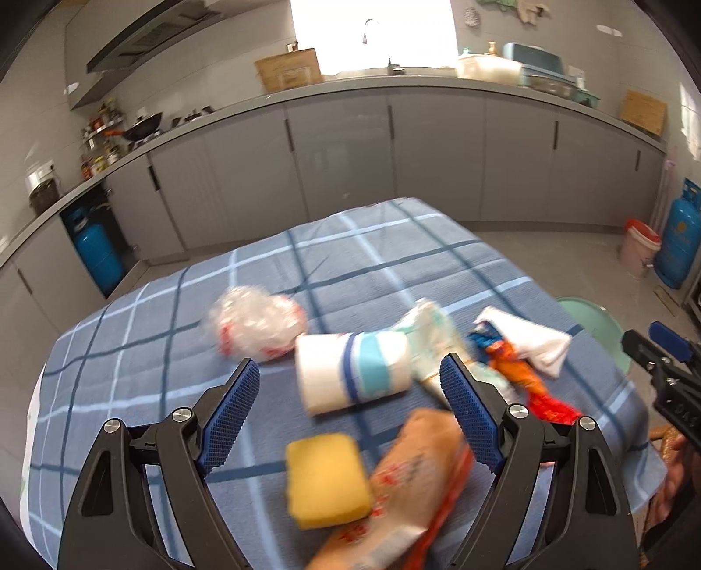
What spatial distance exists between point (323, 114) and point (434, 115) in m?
0.457

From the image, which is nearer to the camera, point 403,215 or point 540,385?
point 540,385

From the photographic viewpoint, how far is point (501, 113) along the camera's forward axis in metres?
0.853

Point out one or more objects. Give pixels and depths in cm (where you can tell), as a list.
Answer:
- yellow sponge (327, 480): 14.6 cm
- crumpled clear bag (259, 325)
- tan snack wrapper (394, 496): 13.9 cm
- folded white cloth (530, 342): 21.7 cm
- red-orange wrapper (526, 382): 18.4 cm
- pale wrapper (432, 333): 23.3 cm

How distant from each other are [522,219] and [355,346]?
1.402m

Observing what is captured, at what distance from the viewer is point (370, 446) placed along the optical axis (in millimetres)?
192

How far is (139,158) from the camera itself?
102.1 centimetres

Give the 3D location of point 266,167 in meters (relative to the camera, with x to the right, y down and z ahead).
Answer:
(-0.367, -0.545, 1.112)

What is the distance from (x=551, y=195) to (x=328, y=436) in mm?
1519

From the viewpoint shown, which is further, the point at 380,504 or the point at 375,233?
the point at 375,233

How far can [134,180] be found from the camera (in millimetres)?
1101

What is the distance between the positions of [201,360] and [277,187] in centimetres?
106.7

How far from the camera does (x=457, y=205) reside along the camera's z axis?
1184mm

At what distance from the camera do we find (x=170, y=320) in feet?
1.101

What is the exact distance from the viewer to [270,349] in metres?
0.241

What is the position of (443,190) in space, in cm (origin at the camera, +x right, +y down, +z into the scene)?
(44.2, -44.9, 113.9)

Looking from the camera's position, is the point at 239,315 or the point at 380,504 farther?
the point at 239,315

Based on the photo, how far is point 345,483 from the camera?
5.61 inches
